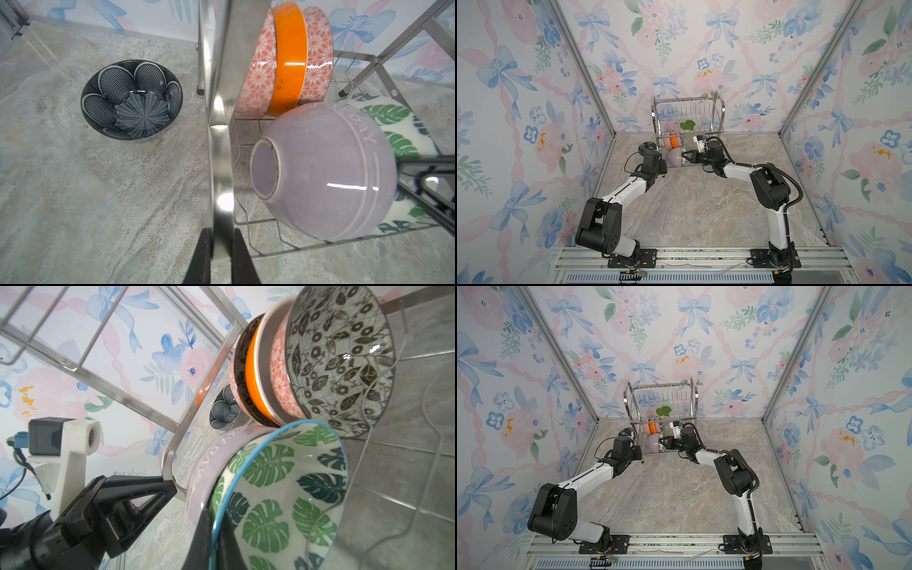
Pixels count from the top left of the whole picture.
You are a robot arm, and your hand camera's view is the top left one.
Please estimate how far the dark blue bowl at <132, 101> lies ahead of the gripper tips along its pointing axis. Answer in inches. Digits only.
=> 7.2
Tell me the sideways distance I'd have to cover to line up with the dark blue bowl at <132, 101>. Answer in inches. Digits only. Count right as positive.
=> -5.2
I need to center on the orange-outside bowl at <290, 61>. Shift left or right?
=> right
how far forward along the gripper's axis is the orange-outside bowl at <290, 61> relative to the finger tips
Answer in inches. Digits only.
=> 4.0
